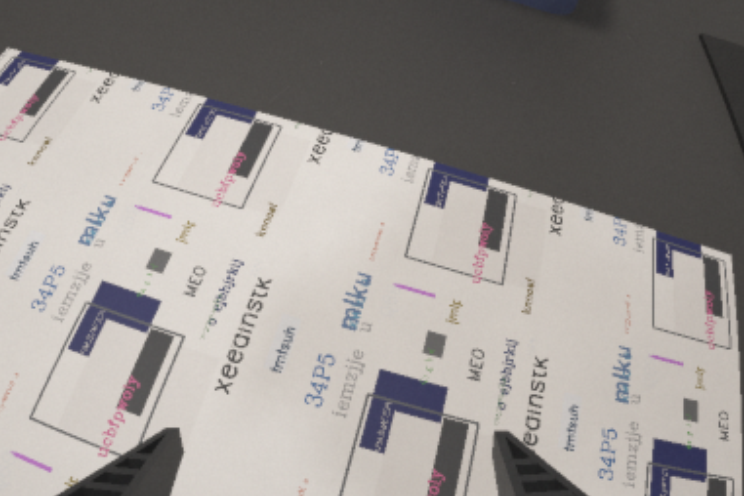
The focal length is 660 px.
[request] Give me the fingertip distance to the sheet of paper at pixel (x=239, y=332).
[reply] I estimate 6.7 centimeters.
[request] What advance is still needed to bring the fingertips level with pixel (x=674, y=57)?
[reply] About 20.8 centimeters, forward only.
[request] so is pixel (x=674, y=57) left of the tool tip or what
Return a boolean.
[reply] False
